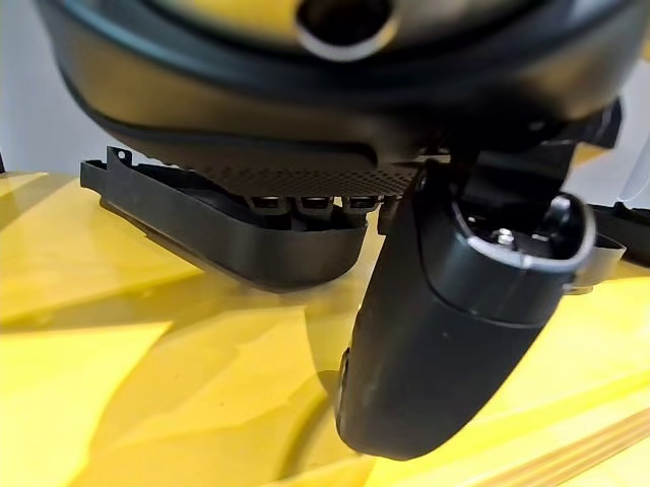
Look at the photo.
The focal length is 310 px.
The camera is separated from the point at x=495, y=391 by 6.1 cm.
The Euclidean distance from the point at x=134, y=362 to the point at x=545, y=111 measures 16.2 cm.
The z-distance from the camera to the point at x=204, y=391 is 12.4 cm.
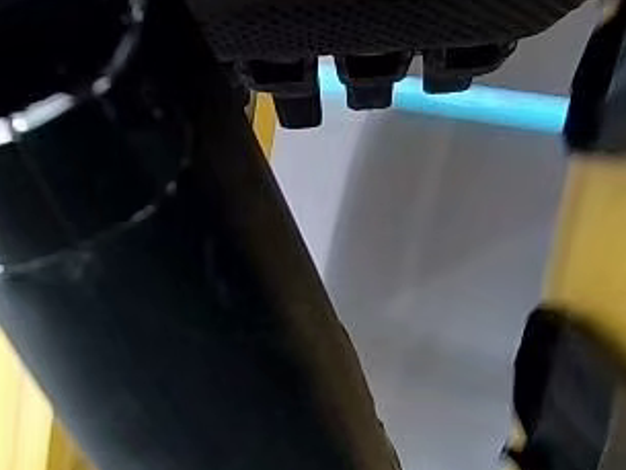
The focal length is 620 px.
The camera is separated from the point at x=56, y=93 by 5.3 cm.
The Euclidean distance from the point at x=56, y=93 to the point at x=134, y=423 measures 3.6 cm.
The z-distance from the camera to the point at x=144, y=388 is 6.6 cm.
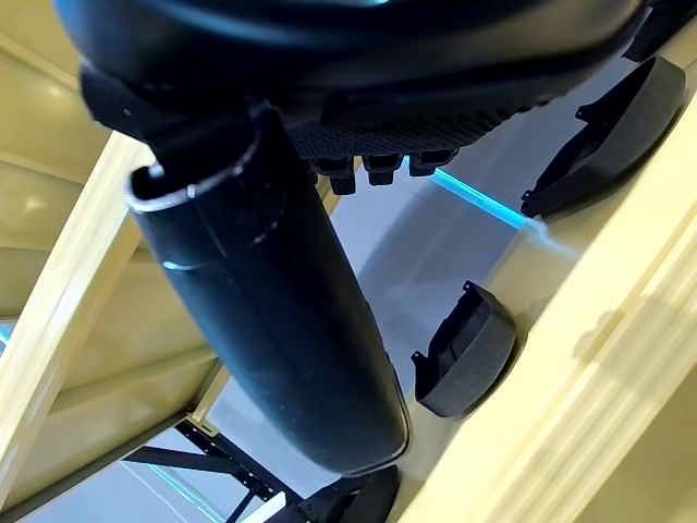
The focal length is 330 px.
The camera is separated from the point at x=354, y=69 by 4.8 cm.
The Euclidean distance from the point at x=203, y=320 to the point at x=44, y=376 measures 35.7 cm.
The z-distance from the camera to the point at x=44, y=376 is 30.3 cm.
